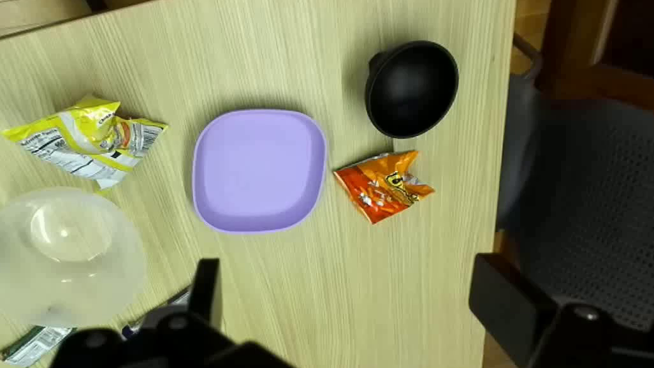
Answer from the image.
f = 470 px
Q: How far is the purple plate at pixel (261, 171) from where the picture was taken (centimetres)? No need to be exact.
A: 66 cm
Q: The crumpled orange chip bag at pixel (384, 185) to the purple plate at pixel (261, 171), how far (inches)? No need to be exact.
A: 7 in
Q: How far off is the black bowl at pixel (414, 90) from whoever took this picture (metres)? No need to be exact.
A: 0.63 m
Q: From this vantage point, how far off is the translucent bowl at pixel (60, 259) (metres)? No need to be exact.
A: 0.67 m
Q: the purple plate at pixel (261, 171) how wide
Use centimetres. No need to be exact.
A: 19 cm
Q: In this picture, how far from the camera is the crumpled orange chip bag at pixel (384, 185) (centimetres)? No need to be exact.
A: 67 cm
